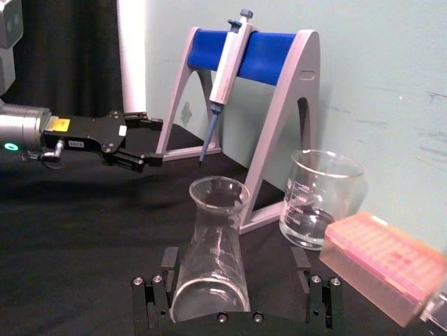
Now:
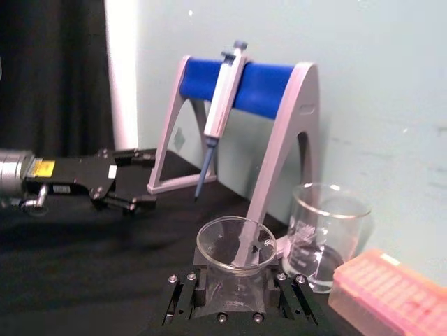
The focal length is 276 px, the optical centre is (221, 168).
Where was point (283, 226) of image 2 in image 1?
[281, 193]
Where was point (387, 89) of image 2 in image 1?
[386, 57]
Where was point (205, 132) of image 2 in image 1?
[210, 99]
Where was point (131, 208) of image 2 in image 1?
[140, 162]
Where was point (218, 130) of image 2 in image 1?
[222, 97]
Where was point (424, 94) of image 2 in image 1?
[420, 62]
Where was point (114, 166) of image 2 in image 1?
[124, 127]
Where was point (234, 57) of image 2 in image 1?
[240, 24]
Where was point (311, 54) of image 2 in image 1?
[313, 25]
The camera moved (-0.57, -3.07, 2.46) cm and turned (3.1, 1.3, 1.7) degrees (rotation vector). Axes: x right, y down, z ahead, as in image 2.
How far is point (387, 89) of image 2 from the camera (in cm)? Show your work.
Match in image 1: (386, 57)
Lens distortion: small
Without the rotation = (386, 57) rotated by (-3.1, -1.3, -1.7) degrees = (371, 71)
Disparity in y = 71 − 89 = -18 px
Pixels from centre = 71 − 168 = -97 px
Depth = (focal length × move down − pixels from centre × move ahead) / disparity = (276 × (-3.07) − (-97) × 2.46) / (-18) = (-847.32 − (-238.62)) / (-18) = -608.7 / (-18) = 33.8 cm
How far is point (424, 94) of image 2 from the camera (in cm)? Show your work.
Match in image 1: (420, 62)
Lens distortion: small
Without the rotation = (420, 62) rotated by (-3.1, -1.3, -1.7) degrees = (404, 75)
Disparity in x = 404 − 424 = -20 px
Pixels from centre = 404 − 221 = 183 px
Depth = (focal length × move right − pixels from centre × move ahead) / disparity = (276 × (-0.57) − 183 × 2.46) / (-20) = (-157.32 − 450.18) / (-20) = -607.5 / (-20) = 30.4 cm
